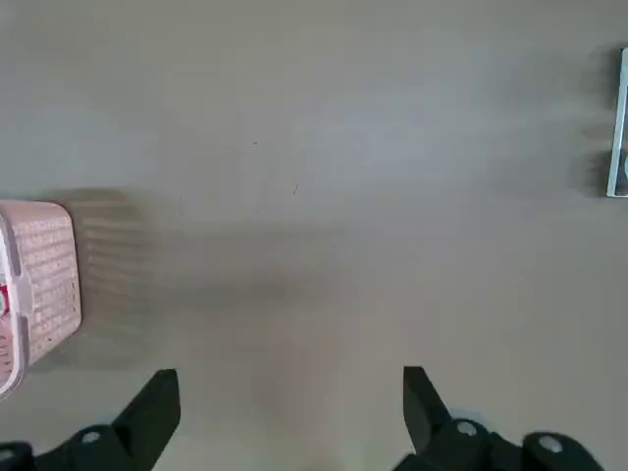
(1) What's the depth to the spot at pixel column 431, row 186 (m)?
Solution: about 0.622 metres
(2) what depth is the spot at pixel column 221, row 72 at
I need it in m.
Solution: about 0.609 metres
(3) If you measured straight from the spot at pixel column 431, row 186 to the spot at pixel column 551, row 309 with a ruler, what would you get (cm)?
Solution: about 29.8 centimetres
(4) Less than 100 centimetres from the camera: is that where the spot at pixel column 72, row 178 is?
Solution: yes
